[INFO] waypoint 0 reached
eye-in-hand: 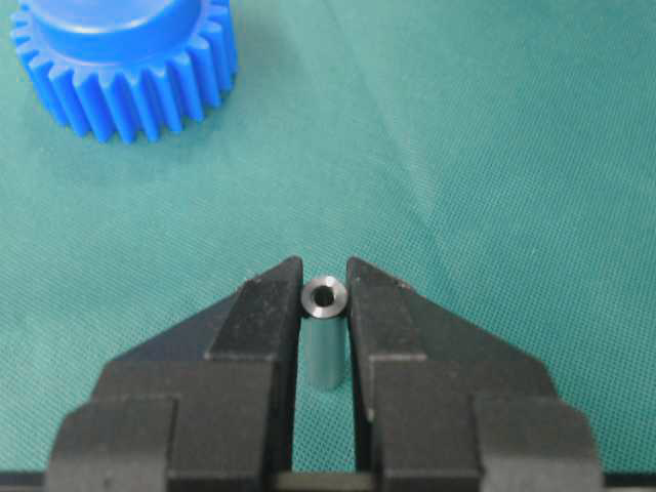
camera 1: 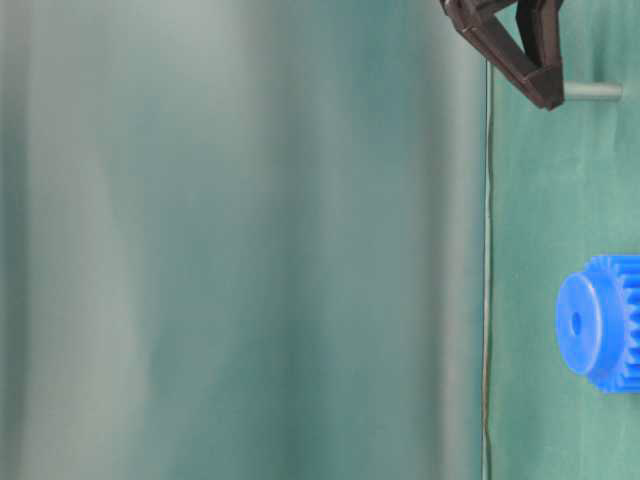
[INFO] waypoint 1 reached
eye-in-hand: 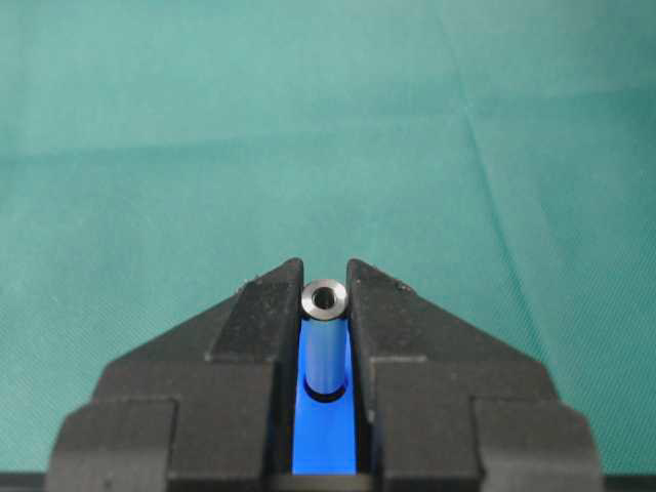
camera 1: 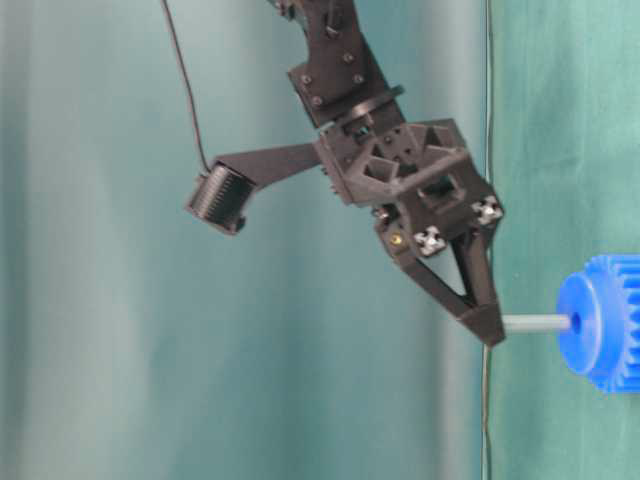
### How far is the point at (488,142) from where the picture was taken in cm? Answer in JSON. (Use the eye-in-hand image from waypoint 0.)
{"answer_cm": 24.8}

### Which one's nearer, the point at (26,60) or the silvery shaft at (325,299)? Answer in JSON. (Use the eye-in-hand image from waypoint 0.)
{"answer": "silvery shaft at (325,299)"}

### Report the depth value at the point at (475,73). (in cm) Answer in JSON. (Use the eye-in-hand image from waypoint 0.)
{"answer_cm": 26.7}

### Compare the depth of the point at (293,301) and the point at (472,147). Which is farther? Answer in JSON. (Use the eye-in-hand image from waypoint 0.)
{"answer": "point at (472,147)"}

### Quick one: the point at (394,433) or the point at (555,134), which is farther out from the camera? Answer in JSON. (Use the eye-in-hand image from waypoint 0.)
{"answer": "point at (555,134)"}

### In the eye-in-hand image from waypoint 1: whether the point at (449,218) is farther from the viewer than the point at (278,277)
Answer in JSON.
{"answer": true}

